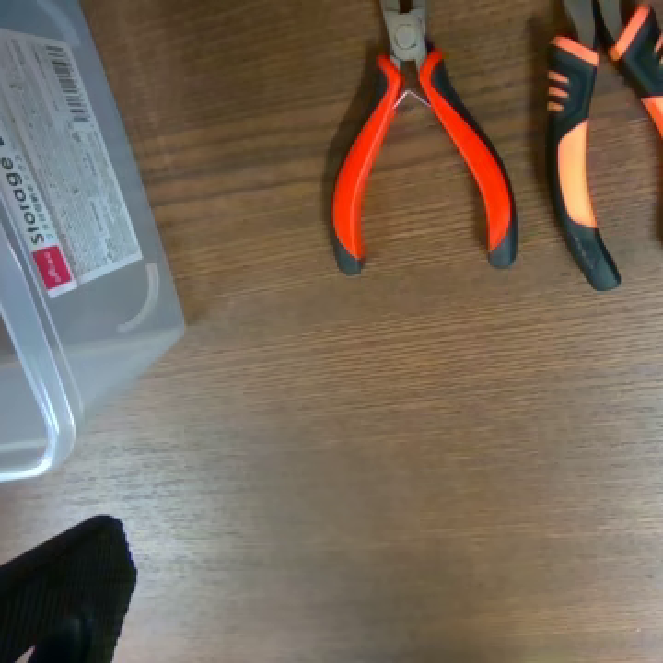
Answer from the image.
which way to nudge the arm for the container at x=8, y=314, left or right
left
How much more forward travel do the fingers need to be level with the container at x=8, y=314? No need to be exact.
8 cm
